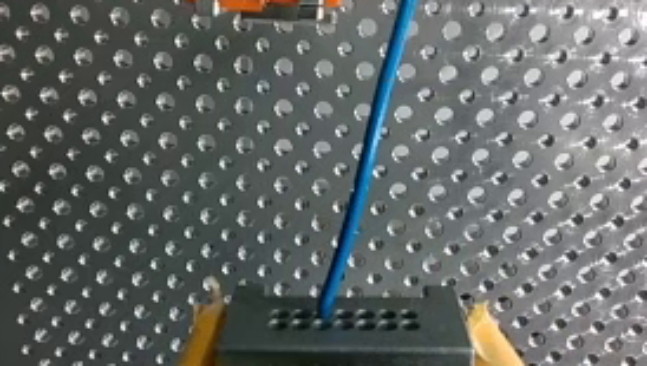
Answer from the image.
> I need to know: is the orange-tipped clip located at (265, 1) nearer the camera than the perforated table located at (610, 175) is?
Yes.
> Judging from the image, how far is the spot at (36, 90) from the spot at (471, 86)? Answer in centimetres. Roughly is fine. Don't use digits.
Twenty-two centimetres.
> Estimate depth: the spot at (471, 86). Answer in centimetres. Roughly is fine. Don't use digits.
Thirty-five centimetres.
